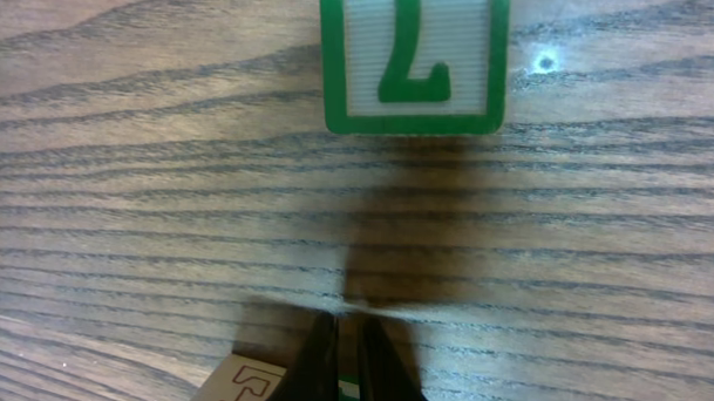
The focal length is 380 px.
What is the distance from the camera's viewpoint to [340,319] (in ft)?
0.360

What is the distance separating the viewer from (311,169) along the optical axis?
0.329 feet

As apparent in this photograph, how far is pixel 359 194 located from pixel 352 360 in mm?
42

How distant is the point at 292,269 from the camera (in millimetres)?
109

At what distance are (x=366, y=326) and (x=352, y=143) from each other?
0.044m

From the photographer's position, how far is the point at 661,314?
91 millimetres

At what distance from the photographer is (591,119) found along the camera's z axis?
0.084 metres

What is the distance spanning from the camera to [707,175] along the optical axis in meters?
0.082

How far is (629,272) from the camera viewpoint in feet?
0.296

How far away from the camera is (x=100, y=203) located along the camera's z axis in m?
0.118

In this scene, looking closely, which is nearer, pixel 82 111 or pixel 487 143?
pixel 487 143

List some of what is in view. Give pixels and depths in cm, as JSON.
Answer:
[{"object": "tan block", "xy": [242, 388], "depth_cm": 10.7}, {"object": "green block", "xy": [413, 58], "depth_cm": 6.0}]

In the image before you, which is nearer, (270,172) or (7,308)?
(270,172)

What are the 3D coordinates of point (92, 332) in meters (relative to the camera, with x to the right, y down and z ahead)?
(-0.092, 0.046, 0.132)

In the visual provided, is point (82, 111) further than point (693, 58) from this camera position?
Yes

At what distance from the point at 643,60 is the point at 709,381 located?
0.080m

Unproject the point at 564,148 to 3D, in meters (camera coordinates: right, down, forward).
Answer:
(0.048, -0.012, 0.086)
